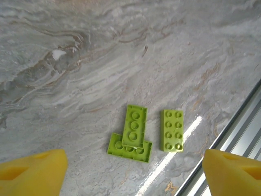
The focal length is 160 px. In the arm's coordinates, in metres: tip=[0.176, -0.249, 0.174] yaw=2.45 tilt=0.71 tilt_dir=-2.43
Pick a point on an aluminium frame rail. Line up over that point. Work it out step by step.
Aluminium frame rail: at (245, 123)
Going straight down, the gripper lands at: (120, 147)
Offset right in the picture ≈ 0.229 m
Offset up in the picture ≈ 0.040 m
Picture right, in the arm's axes = (cos(yaw), sin(yaw)) = (cos(2.45), sin(2.45)) = (-0.770, 0.638)
Picture up, in the arm's axes = (-sin(yaw), cos(yaw)) = (-0.638, -0.770)
Move = offset right × picture right + offset up × picture up = 0.229 × (-0.770, 0.638) + 0.040 × (-0.638, -0.770) = (-0.202, 0.115) m
Target = tip + move = (0.176, -0.249) + (-0.202, 0.115) = (-0.026, -0.134) m
Length of the move = √((-0.202)² + 0.115²) = 0.232 m
Lined up already (within 0.02 m)? 0.232 ≥ 0.02, so no
